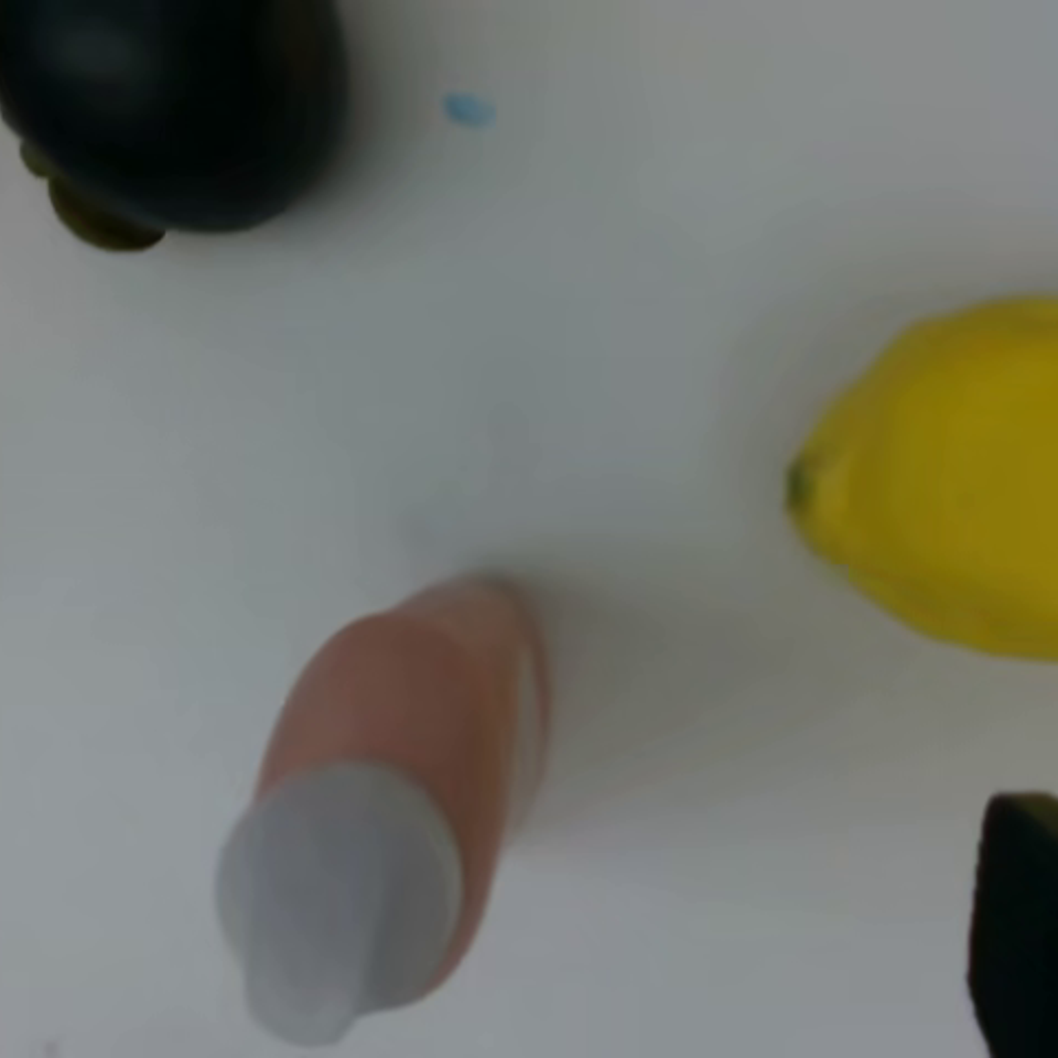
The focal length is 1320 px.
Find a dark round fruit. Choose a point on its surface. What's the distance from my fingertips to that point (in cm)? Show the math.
Where the fingertips would meet: pixel (477, 880), depth ≈ 12.0 cm
Dark round fruit: pixel (162, 113), depth ≈ 21.0 cm
Ahead = object depth - fingertip depth = 21.0 - 12.0 = 9.0 cm
Right of the fingertips ≈ -4.6 cm
Down from the fingertips ≈ -9.8 cm
Straight-line distance = √(ahead² + right² + down²) = √(9.0² + (-4.6)² + (-9.8)²) = 14.1 cm
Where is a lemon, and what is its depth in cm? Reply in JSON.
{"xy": [990, 472], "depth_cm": 20.5}
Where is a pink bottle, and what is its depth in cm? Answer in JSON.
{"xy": [380, 816], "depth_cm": 16.0}
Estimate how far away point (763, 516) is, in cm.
26.3
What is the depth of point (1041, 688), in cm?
25.7
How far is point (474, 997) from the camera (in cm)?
27.3
